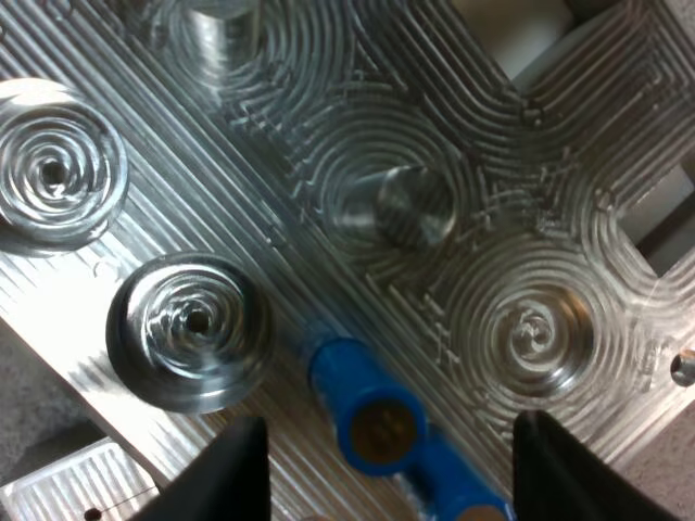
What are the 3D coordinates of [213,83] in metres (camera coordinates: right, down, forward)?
(-0.034, -0.045, 0.159)

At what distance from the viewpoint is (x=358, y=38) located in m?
0.165

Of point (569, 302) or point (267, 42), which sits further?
point (569, 302)

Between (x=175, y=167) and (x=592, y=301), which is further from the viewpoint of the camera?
(x=592, y=301)

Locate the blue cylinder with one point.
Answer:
(369,411)

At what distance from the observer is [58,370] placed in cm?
16.0

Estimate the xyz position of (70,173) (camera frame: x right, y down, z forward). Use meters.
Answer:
(-0.068, -0.023, 0.158)

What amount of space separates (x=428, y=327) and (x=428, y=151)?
0.152 feet

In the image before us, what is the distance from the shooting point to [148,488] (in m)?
0.194

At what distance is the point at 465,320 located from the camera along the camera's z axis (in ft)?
0.583

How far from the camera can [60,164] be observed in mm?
158

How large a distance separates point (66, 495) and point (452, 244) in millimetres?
130

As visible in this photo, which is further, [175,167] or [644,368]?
[644,368]

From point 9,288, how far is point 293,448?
3.12 inches

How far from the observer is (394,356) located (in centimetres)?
17.5

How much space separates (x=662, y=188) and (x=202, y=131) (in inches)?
5.23

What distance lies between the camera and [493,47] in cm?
19.6

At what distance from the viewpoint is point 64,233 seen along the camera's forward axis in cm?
15.8
